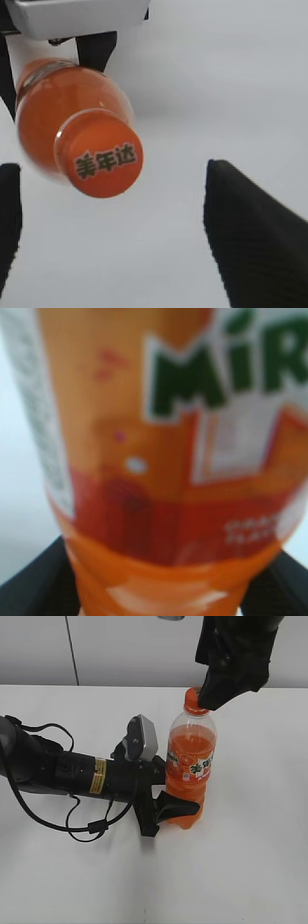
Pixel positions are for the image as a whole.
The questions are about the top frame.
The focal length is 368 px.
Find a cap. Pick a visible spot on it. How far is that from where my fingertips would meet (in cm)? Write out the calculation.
Where the fingertips would meet: at (116, 190), depth ≈ 12.1 cm
Cap: at (103, 154), depth ≈ 13.0 cm
Forward = object depth - fingertip depth = 13.0 - 12.1 = 0.9 cm
Right of the fingertips ≈ -0.5 cm
Down from the fingertips ≈ -1.1 cm
Straight-line distance = √(forward² + right² + down²) = √(0.9² + (-0.5)² + (-1.1)²) = 1.5 cm
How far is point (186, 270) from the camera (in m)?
0.420
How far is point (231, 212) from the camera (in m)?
0.098
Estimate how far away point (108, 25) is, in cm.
19.9
